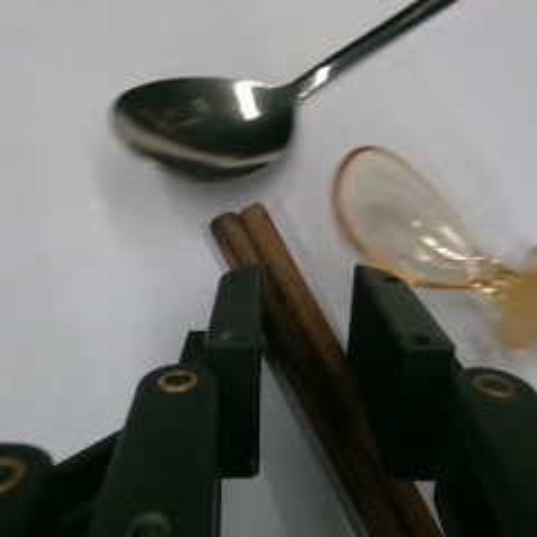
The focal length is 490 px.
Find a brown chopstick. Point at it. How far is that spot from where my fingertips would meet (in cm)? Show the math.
Where the fingertips would meet: pixel (297, 297), depth: about 11.2 cm
Brown chopstick: pixel (390, 506), depth: about 8.2 cm
Forward = object depth - fingertip depth = 8.2 - 11.2 = -3.0 cm
Right of the fingertips: about 1.3 cm
Down from the fingertips: about 3.4 cm
Total distance = sqrt(forward^2 + right^2 + down^2) = sqrt((-3.0)^2 + 1.3^2 + 3.4^2) = 4.7 cm
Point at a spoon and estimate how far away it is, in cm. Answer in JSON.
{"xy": [406, 229], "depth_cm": 12.3}
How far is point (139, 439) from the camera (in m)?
0.055
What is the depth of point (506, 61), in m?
0.146
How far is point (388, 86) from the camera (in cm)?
14.0
